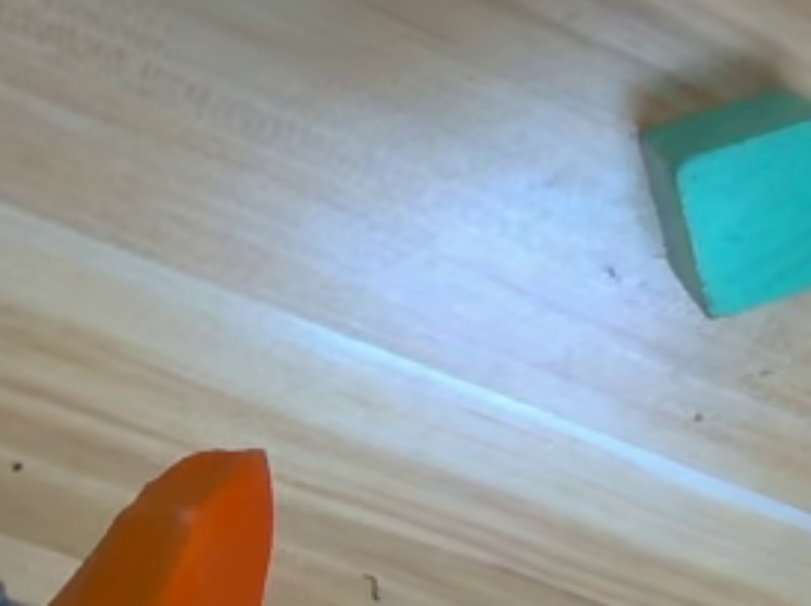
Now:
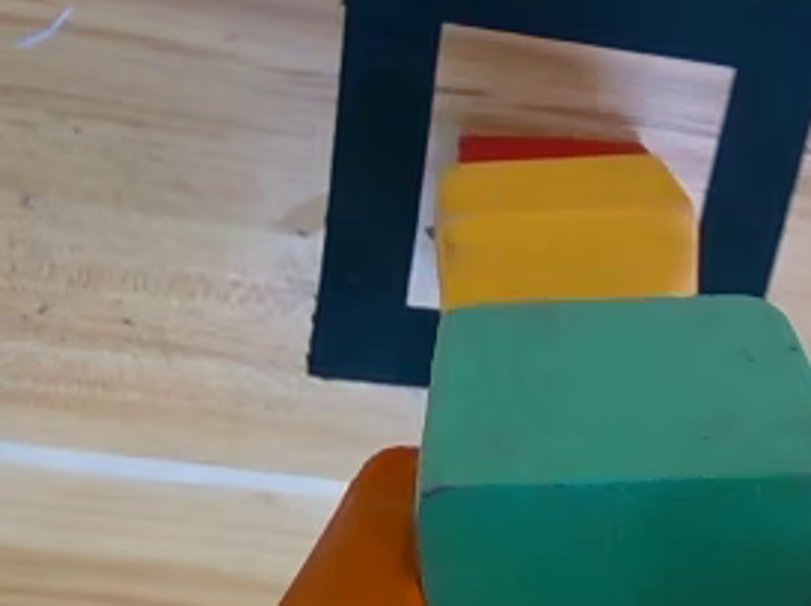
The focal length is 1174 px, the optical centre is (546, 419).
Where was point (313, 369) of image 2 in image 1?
out of view
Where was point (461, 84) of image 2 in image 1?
out of view
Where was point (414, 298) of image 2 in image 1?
out of view
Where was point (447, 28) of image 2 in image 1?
out of view
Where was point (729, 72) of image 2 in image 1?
out of view
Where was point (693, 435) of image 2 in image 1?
out of view
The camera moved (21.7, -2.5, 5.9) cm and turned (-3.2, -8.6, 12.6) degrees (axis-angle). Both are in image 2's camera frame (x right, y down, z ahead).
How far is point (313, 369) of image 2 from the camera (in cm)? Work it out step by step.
Match in image 1: out of view, so can't triangulate
Depth by eye ≈ 27.1 cm
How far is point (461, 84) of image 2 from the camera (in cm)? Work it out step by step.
Match in image 1: out of view, so can't triangulate
Depth by eye ≈ 24.6 cm
